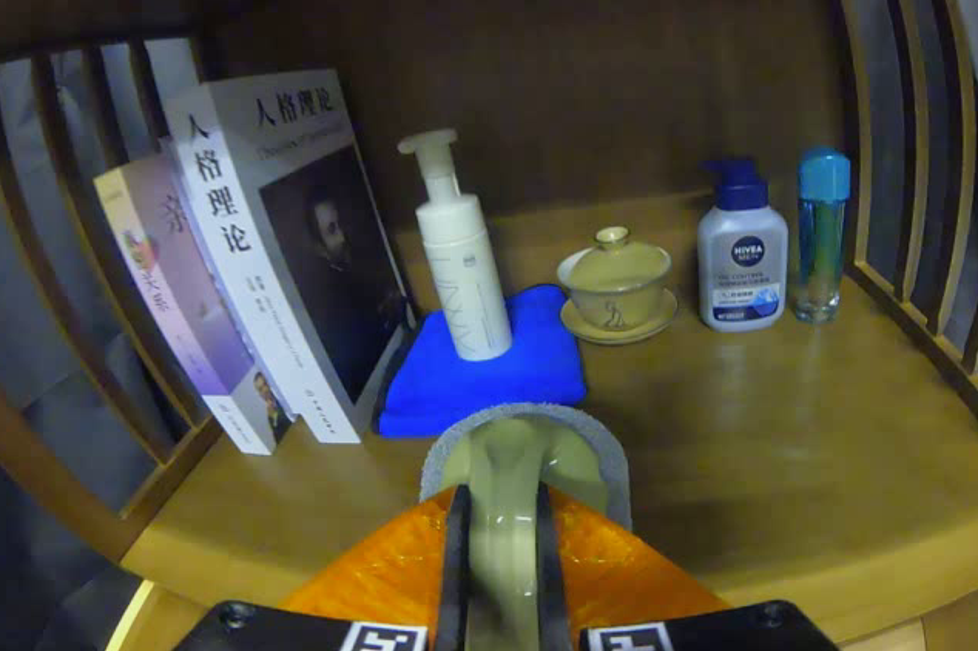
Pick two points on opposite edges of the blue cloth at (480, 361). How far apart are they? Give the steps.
Real size ≈ 13.1 cm
Edge pixels: (391, 381), (574, 341)
Size in the image = √((574 − 391)² + (381 − 341)²) = 187 px
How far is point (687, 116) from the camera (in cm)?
35.2
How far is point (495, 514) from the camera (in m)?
0.121
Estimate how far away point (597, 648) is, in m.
0.058
